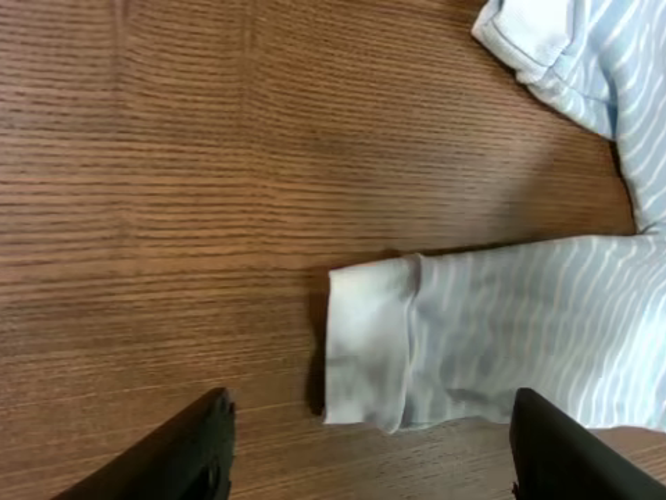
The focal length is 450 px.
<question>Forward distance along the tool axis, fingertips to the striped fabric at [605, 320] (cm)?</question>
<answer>12.7 cm</answer>
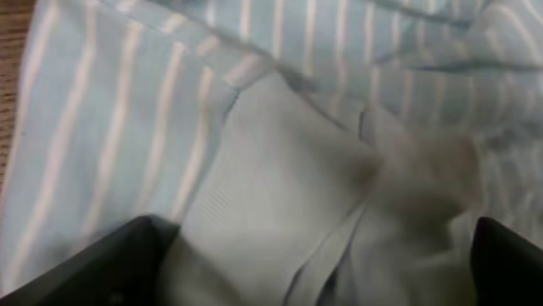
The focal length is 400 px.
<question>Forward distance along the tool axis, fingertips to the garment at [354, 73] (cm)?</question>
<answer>3.8 cm</answer>
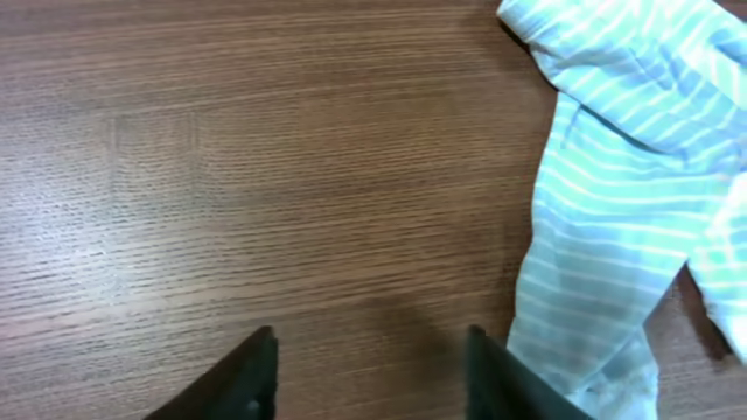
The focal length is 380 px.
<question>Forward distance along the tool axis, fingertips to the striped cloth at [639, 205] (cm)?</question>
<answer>11.5 cm</answer>
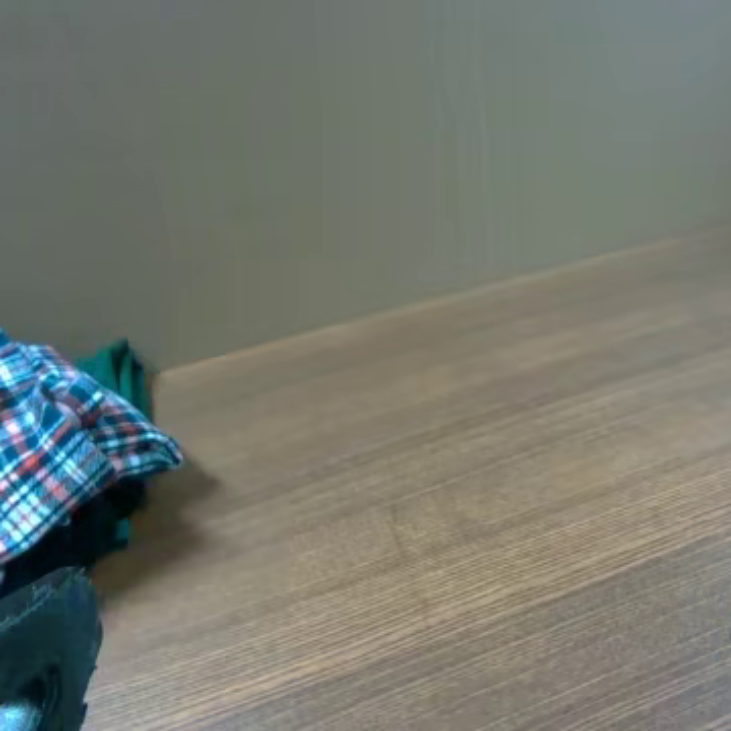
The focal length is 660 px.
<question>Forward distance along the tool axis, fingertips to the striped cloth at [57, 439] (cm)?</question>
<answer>21.8 cm</answer>
